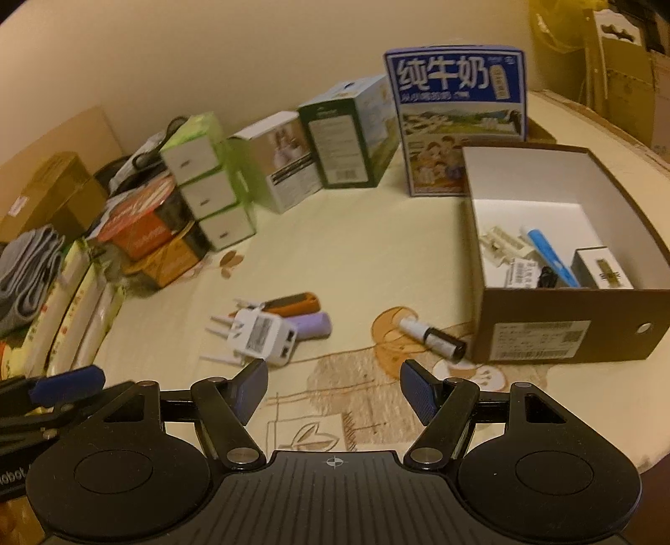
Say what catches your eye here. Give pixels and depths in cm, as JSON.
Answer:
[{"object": "counter", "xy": [356, 260], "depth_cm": 48.9}, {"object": "cartons", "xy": [347, 138], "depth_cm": 57.1}, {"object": "blue tube", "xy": [549, 255], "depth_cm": 35.6}, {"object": "brown box", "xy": [557, 335], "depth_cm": 24.5}, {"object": "black cap", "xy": [431, 335], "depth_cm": 33.4}]

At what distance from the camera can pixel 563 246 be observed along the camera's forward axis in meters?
0.389

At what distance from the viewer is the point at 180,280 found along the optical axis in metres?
0.592

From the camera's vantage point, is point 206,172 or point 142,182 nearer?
point 206,172

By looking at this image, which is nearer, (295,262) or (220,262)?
(295,262)

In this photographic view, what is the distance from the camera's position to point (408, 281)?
1.414 ft

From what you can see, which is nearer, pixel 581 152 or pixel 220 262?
pixel 581 152

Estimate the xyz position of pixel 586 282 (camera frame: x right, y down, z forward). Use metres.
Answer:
(0.330, -0.010, 0.312)

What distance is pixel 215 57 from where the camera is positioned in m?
0.935

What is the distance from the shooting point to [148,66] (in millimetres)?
914

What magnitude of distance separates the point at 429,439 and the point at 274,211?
2.165 ft

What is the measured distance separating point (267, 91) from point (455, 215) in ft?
3.287

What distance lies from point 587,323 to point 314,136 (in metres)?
0.578

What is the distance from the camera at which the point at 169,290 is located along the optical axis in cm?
58.3

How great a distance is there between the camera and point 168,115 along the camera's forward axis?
3.568 ft

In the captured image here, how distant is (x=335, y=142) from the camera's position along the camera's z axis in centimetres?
58.8

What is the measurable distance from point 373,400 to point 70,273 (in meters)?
0.628

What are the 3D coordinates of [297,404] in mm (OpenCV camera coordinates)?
(-42, 130, 340)
